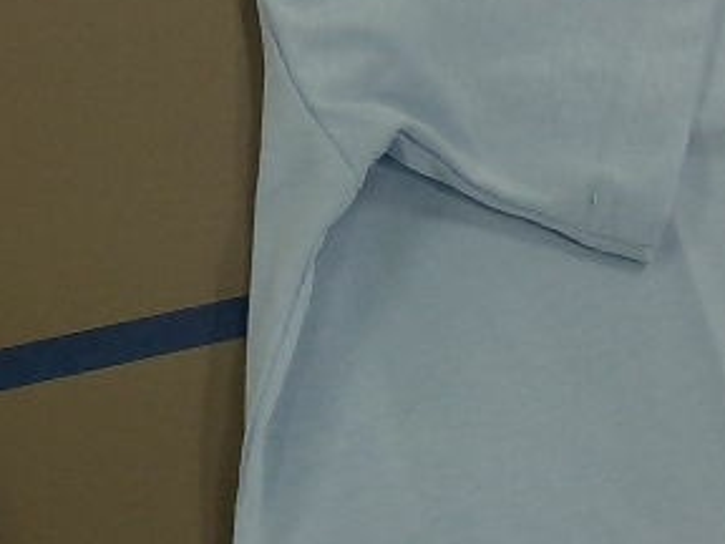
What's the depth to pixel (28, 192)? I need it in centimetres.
28.6 cm.

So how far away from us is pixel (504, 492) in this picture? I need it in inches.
11.4 in.

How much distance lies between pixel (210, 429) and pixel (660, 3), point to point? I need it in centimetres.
17.6 cm.

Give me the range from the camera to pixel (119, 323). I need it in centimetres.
28.3 cm.

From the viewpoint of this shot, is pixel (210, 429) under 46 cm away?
Yes.

